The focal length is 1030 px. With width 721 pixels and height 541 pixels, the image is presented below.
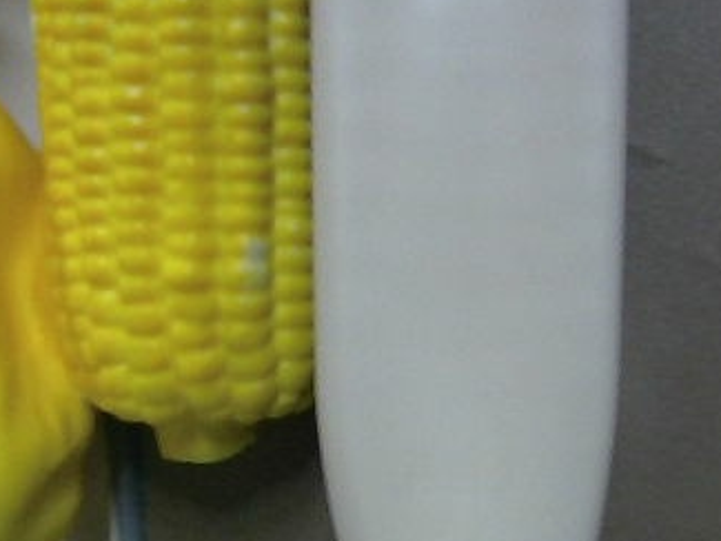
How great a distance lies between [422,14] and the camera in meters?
0.113

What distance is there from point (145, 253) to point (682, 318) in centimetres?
9.2

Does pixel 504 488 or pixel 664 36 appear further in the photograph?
pixel 664 36

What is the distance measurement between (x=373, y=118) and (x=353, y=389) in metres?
0.030

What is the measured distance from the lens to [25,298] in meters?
0.161

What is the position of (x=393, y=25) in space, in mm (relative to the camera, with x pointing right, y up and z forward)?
(4, 27, 114)

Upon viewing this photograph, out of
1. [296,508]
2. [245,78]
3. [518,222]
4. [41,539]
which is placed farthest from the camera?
[296,508]

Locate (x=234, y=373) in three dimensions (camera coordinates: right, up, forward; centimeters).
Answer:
(-1.9, -1.5, 15.2)

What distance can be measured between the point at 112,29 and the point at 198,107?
0.017m

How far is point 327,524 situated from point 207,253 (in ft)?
0.241

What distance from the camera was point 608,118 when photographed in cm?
11.4

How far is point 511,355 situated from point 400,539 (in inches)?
0.96

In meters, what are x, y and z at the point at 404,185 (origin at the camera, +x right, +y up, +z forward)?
(0.005, 0.009, 0.114)

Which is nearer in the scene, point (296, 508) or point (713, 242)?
point (713, 242)

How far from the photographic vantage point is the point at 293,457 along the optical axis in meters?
0.199

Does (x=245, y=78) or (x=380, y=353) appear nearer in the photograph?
(x=380, y=353)

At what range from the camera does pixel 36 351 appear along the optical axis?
0.161 m

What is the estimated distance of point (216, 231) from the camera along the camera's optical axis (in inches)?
5.83

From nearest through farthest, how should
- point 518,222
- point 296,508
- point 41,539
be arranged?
point 518,222, point 41,539, point 296,508

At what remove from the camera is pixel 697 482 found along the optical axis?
0.178 metres

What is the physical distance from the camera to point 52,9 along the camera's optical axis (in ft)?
0.499

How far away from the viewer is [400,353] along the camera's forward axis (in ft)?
0.375

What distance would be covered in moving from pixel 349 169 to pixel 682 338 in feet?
0.286
